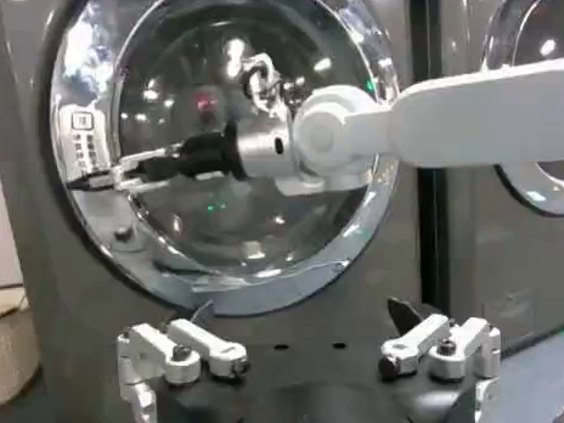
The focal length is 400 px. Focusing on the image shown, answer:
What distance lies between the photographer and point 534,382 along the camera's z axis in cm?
79.9

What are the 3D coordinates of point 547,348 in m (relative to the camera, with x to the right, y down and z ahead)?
(0.605, 0.311, 0.905)

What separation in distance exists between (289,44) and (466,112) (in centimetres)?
37.0

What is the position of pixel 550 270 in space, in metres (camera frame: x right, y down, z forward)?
(0.625, 0.137, 0.927)

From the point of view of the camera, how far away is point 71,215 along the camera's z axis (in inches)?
20.50

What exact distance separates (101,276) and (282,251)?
0.872 feet

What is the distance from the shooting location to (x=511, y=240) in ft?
2.80

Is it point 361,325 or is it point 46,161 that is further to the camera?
point 361,325

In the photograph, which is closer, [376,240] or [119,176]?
[119,176]

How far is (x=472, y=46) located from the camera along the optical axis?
747 millimetres

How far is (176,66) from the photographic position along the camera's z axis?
0.54 meters

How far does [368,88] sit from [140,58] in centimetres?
34.5

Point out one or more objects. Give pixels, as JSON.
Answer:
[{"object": "chrome ring", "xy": [86, 78]}]

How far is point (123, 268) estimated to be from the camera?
0.50 metres

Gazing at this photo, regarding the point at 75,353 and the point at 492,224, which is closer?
the point at 75,353

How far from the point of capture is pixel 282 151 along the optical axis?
41.0cm

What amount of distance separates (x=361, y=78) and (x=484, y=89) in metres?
0.36

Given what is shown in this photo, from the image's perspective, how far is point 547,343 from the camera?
0.92 metres
